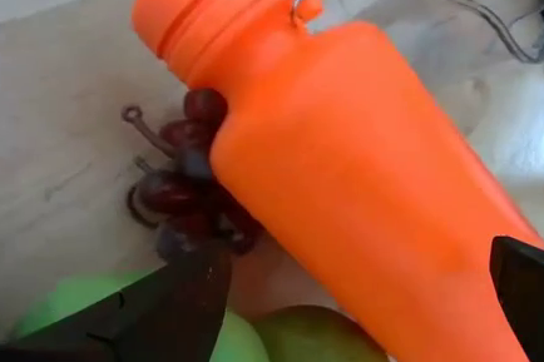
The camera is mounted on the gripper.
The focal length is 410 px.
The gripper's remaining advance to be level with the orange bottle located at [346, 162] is 1.5 centimetres.
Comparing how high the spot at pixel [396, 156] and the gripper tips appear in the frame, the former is higher.
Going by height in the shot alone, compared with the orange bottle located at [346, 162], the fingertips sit lower.
